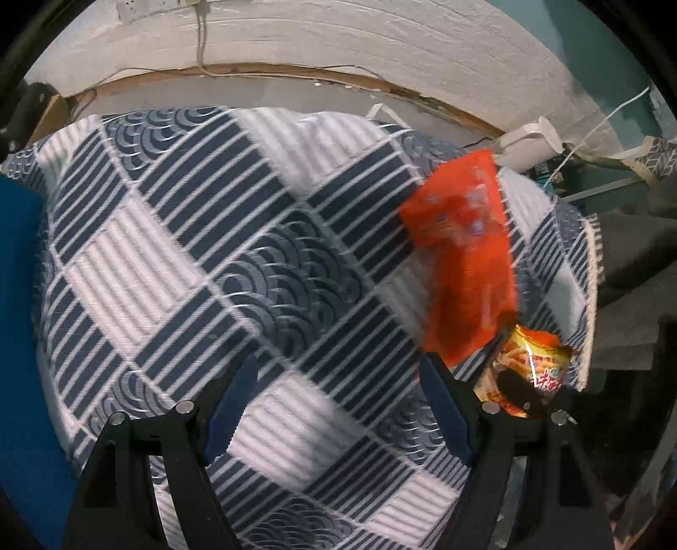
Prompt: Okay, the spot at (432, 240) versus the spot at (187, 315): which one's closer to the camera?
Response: spot at (187, 315)

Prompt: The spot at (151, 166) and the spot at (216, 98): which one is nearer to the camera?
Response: spot at (151, 166)

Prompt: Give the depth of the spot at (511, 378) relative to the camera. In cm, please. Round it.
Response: 15

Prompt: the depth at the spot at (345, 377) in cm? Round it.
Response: 16

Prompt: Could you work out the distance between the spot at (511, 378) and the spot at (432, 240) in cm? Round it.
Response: 12

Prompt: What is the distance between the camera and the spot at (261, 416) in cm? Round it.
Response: 15

